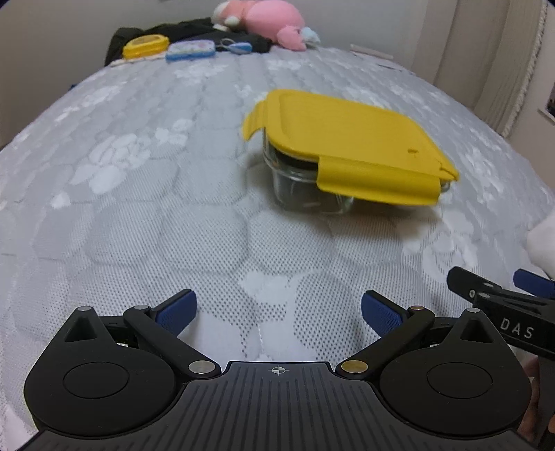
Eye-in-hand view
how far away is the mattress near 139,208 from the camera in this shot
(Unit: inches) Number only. 8.4
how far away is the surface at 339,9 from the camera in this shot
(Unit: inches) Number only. 37.9
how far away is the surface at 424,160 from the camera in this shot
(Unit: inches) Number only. 8.6
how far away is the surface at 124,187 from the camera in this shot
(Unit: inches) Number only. 8.9
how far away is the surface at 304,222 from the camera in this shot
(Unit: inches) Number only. 9.0
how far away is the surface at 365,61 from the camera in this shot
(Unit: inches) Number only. 36.8
